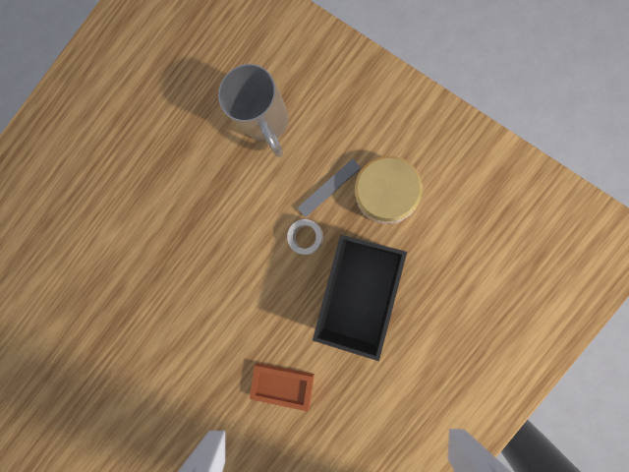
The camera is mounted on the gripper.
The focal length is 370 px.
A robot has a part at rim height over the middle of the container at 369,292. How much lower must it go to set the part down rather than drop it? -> ~62 mm.
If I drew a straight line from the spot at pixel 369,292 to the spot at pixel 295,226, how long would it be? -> ~132 mm.
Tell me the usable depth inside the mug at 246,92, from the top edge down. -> ~86 mm.
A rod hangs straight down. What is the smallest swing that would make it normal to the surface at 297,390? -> ~0 deg.
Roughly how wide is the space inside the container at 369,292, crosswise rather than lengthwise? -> ~71 mm.
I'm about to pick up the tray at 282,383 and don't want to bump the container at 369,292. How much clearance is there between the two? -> ~57 mm.
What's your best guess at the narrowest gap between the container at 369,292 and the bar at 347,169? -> ~58 mm.
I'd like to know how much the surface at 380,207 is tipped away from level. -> ~0 deg.
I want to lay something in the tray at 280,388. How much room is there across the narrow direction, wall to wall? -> ~31 mm.
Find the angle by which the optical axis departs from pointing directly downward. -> ~10 deg.
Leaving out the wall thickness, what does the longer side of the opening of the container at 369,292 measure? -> ~120 mm.
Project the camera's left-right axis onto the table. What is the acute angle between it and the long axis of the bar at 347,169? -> ~41 deg.
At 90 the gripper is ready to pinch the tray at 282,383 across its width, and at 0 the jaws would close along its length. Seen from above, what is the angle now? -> ~8 deg.
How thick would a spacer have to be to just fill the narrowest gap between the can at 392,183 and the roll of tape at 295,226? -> ~59 mm.
